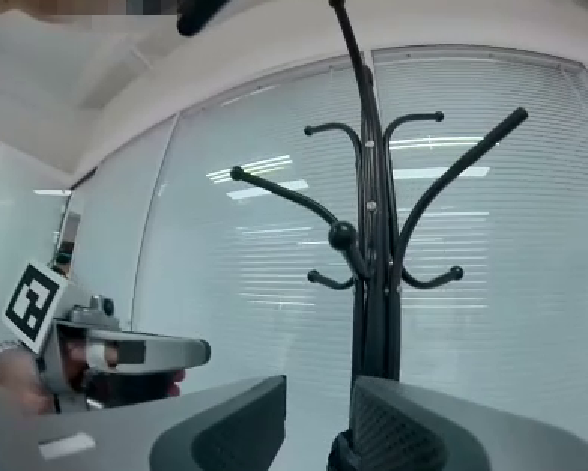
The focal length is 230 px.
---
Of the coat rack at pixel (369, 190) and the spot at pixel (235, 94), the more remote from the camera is the spot at pixel (235, 94).
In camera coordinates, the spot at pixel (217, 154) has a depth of 1079 mm.
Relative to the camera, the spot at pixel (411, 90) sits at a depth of 777 mm.
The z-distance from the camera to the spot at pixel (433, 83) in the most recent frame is 747 mm.
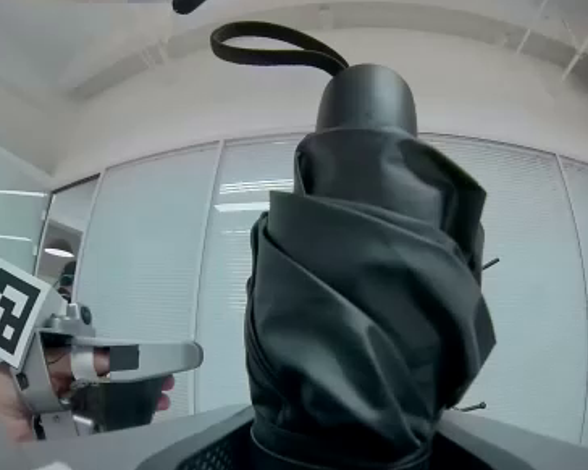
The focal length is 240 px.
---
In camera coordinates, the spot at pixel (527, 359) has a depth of 781 mm.
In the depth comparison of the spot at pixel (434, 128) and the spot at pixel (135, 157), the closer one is the spot at pixel (434, 128).
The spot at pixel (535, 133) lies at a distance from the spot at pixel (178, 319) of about 2626 mm.
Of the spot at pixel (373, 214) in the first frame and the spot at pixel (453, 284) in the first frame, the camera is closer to the spot at pixel (373, 214) in the first frame.
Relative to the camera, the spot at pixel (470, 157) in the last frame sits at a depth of 1270 mm.
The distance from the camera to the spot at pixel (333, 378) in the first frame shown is 592 mm.
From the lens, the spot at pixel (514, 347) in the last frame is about 827 mm away.
